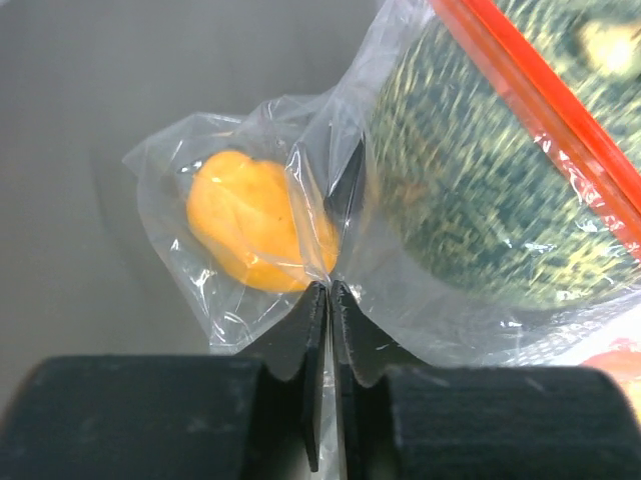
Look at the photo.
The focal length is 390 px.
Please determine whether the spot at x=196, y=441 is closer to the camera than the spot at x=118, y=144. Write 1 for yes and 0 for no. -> 1
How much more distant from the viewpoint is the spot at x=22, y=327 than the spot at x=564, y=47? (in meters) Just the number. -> 0.093
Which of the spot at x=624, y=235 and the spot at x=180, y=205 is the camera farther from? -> spot at x=180, y=205
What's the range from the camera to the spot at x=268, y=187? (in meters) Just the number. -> 0.186
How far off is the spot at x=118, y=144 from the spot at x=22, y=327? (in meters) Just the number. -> 0.113
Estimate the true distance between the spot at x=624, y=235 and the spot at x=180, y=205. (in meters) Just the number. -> 0.203
